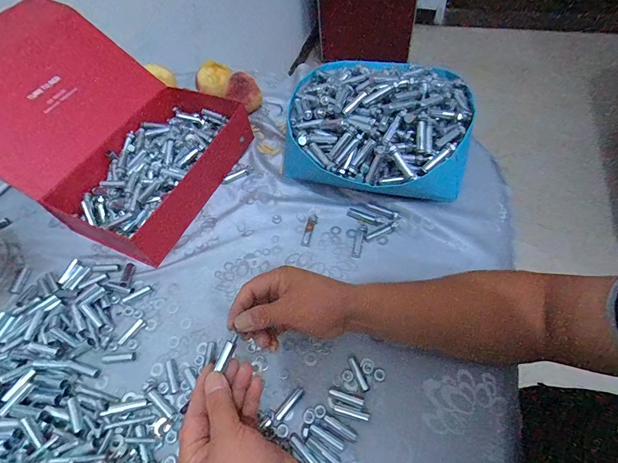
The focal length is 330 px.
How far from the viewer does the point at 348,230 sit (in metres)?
0.498

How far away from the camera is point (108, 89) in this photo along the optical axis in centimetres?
56.4

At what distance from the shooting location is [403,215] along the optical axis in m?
0.496

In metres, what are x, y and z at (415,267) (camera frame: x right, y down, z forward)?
(0.148, 0.050, 0.458)

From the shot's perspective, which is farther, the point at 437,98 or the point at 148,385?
the point at 437,98

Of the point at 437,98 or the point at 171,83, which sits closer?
the point at 437,98

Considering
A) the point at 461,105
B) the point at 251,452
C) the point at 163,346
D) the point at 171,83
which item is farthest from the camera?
the point at 171,83

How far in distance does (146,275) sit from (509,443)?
491 millimetres

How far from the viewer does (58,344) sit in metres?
0.417

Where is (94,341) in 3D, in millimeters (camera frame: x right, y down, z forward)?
(-277, 142, 424)

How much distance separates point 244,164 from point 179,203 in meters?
0.132

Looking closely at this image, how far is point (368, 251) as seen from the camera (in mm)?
475

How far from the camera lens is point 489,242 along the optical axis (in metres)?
0.474

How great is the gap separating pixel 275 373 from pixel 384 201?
289 mm

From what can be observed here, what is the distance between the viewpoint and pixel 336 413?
1.191ft

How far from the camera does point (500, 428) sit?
0.348 m

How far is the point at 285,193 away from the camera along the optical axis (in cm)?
54.5

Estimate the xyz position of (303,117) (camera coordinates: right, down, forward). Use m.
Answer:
(-0.009, -0.174, 0.500)

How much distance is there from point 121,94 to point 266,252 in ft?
1.268

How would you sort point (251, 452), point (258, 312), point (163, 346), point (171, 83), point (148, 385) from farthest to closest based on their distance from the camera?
point (171, 83) > point (163, 346) > point (148, 385) > point (258, 312) > point (251, 452)

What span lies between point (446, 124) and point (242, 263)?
0.346 metres

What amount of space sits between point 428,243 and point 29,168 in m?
0.589

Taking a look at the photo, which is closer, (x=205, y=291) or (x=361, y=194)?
(x=205, y=291)
